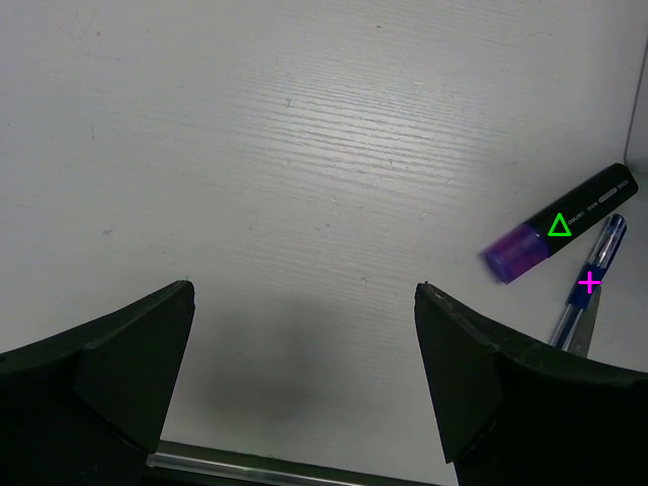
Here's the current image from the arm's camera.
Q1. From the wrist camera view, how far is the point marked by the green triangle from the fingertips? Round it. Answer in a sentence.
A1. The distance from the fingertips to the point marked by the green triangle is 7 inches.

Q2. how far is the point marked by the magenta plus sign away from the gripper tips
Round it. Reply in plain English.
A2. Distance from the fingertips to the point marked by the magenta plus sign: 8 inches.

